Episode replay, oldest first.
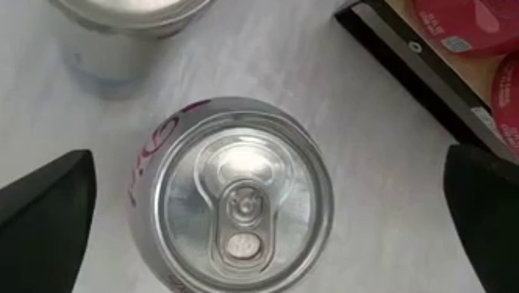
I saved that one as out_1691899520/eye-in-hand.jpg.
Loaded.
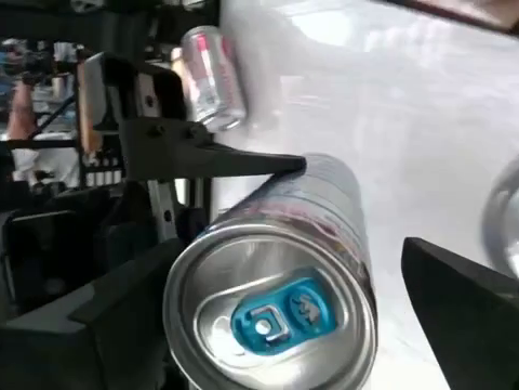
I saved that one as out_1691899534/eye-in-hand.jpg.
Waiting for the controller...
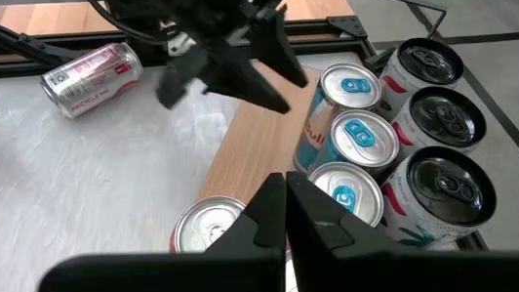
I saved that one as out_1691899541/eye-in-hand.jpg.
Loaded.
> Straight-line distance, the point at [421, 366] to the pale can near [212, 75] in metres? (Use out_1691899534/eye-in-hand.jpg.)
It's about 0.366 m.
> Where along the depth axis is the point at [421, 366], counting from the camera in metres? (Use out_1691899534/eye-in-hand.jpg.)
Roughly 0.277 m from the viewpoint.
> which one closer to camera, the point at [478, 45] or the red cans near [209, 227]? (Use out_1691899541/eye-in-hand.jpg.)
the red cans near [209, 227]
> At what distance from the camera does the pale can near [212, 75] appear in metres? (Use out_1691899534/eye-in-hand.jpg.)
I'd estimate 0.418 m.
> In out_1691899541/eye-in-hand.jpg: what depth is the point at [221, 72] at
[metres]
The camera is 0.259 m from the point at [221, 72].
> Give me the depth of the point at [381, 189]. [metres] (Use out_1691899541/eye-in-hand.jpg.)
Roughly 0.225 m.
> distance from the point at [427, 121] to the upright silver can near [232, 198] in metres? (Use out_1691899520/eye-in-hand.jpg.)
My estimate is 0.190 m.
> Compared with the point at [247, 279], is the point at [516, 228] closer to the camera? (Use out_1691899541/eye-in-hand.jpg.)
No
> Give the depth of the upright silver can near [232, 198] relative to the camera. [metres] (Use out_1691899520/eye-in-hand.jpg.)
Around 0.146 m.
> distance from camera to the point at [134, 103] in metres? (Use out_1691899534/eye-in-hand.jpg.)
Depth: 0.174 m.
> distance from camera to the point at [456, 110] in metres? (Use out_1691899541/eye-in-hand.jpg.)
It's roughly 0.232 m from the lens.
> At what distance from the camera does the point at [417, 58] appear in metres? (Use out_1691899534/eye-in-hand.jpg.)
I'd estimate 0.250 m.
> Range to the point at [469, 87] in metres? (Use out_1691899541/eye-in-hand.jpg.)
It's about 1.682 m away.
